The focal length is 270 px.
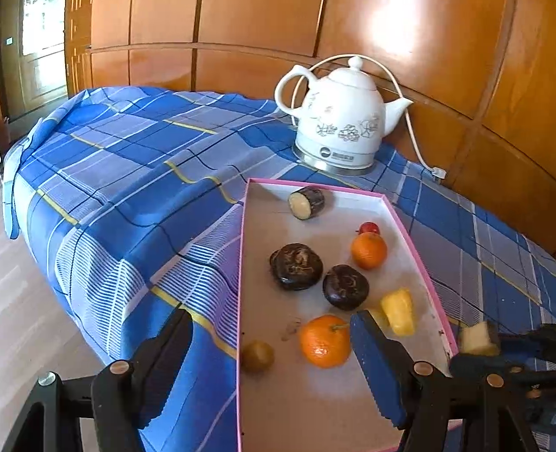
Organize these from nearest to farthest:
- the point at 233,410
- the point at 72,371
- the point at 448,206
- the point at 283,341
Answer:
the point at 233,410 < the point at 283,341 < the point at 448,206 < the point at 72,371

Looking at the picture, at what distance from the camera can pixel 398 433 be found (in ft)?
0.487

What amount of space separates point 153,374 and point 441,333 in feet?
0.797

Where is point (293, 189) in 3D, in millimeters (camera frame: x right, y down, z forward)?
(20, -47, 340)

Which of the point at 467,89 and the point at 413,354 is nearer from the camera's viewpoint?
the point at 413,354

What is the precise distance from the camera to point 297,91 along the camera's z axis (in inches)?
23.70

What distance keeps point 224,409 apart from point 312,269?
14.0 centimetres

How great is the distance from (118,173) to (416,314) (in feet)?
1.449

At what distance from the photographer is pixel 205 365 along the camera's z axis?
174 mm

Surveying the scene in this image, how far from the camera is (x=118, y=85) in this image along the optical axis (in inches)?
35.16

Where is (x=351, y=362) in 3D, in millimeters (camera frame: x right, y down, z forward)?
(61, 111, 196)

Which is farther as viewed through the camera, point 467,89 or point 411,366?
point 467,89

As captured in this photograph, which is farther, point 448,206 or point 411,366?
point 448,206

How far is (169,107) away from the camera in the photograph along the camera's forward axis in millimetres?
603

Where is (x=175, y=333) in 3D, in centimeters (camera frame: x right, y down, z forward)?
(-3.7, 3.9, 8.8)

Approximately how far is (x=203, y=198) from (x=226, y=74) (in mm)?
538

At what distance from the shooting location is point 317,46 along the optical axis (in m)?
0.519

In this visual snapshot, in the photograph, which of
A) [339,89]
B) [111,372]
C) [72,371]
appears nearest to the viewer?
[111,372]

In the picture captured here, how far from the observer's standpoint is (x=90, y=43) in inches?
33.46

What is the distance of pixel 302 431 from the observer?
0.150m

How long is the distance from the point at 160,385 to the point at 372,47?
0.630 meters

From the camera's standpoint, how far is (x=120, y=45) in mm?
770

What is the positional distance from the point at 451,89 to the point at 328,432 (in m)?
0.603
